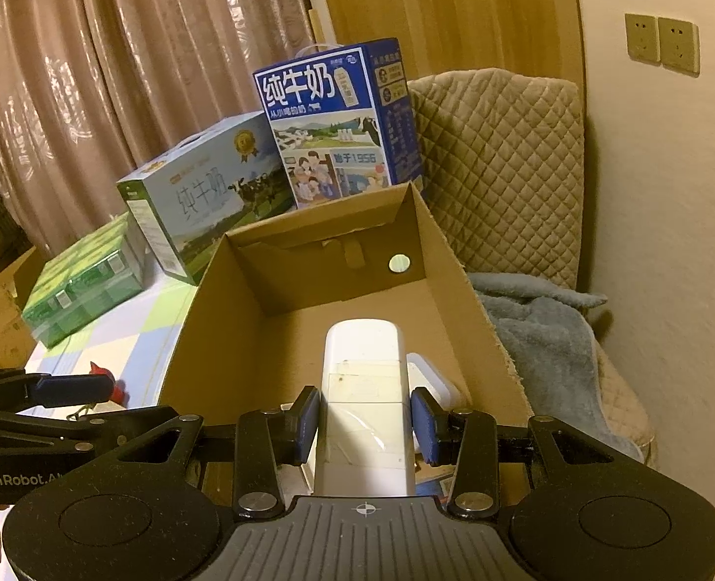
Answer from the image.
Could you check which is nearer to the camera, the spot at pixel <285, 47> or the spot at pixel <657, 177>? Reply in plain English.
Checking the spot at pixel <285, 47> against the spot at pixel <657, 177>, the one with less depth is the spot at pixel <657, 177>.

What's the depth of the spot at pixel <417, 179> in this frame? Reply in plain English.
Seen from the camera, the spot at pixel <417, 179> lies at a depth of 0.571 metres.

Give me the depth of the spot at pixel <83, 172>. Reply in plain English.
The range from the camera to the spot at pixel <83, 172> is 1.304 metres.

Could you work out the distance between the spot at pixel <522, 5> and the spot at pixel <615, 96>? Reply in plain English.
A string stretched from the spot at pixel <522, 5> to the spot at pixel <615, 96> would measure 0.247 metres.

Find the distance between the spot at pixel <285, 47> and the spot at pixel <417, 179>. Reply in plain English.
Between the spot at pixel <285, 47> and the spot at pixel <417, 179>, the distance is 1.067 metres.

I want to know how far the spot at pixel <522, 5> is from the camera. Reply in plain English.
The distance between the camera and the spot at pixel <522, 5> comes out to 0.488 metres.

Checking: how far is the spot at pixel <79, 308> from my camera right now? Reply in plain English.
The depth of the spot at pixel <79, 308> is 0.548 metres.

